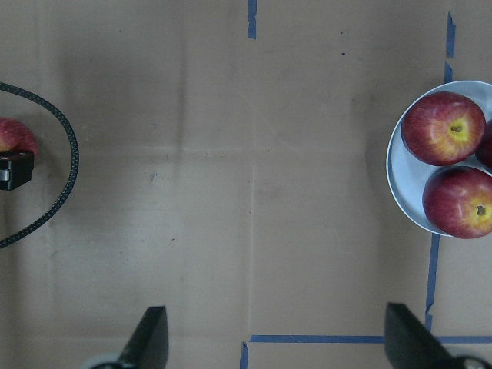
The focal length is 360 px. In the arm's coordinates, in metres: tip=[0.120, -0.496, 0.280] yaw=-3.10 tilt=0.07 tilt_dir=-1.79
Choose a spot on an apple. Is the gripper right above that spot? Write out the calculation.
Apple: at (443, 127)
Going straight down, the gripper lands at: (254, 220)
Gap right in the picture ≈ 0.189 m
Gap up in the picture ≈ 0.101 m
Picture right, in the arm's axes = (cos(yaw), sin(yaw)) = (cos(-3.10), sin(-3.10)) = (-0.999, -0.042)
Picture up, in the arm's axes = (-sin(yaw), cos(yaw)) = (0.042, -0.999)
Move = gap right × picture right + gap up × picture up = 0.189 × (-0.999, -0.042) + 0.101 × (0.042, -0.999) = (-0.185, -0.109) m
Goal = tip + move = (0.120, -0.496) + (-0.185, -0.109) = (-0.065, -0.605) m
Length of the move = √((-0.185)² + (-0.109)²) = 0.215 m
Lined up (within 0.02 m)? 0.215 ≥ 0.02, so no
